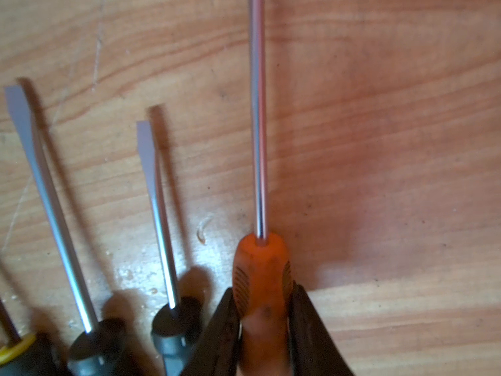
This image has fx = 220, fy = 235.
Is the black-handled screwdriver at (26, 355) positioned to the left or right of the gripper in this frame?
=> Left
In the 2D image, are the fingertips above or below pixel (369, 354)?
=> Above
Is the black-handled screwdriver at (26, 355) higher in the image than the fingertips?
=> No
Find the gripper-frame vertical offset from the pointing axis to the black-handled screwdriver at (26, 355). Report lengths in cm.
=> Down: 2.8 cm
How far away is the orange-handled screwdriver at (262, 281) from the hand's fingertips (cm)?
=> 2.5 cm
